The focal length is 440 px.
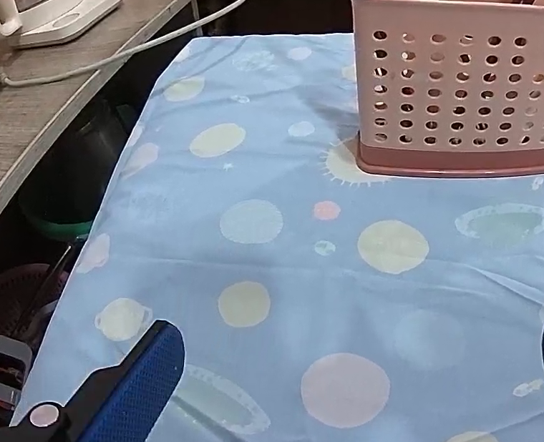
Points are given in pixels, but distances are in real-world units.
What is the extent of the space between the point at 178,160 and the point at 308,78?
169 millimetres

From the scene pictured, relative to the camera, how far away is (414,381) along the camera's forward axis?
22.7 cm

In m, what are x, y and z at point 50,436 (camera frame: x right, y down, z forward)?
(-0.042, 0.039, 0.067)

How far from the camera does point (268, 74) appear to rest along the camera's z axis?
0.47 meters

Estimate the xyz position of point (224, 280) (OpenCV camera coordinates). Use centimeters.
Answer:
(-3.3, 4.0, 29.8)

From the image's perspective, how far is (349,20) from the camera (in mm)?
750

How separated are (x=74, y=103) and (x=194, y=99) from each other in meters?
0.13

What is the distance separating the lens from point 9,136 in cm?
36.7

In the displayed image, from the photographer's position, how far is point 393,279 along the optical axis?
0.899ft

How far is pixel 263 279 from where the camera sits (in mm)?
293

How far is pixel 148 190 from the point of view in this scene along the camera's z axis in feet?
1.23

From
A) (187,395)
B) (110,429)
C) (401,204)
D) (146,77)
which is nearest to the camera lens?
(110,429)

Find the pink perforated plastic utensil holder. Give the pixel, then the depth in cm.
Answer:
(474, 88), 26.8 cm

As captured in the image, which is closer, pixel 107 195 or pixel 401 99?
pixel 401 99

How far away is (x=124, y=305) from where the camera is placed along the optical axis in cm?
29.8

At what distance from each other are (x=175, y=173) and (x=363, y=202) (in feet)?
0.55

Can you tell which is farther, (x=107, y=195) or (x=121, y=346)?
(x=107, y=195)

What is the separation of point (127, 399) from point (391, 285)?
0.21 metres
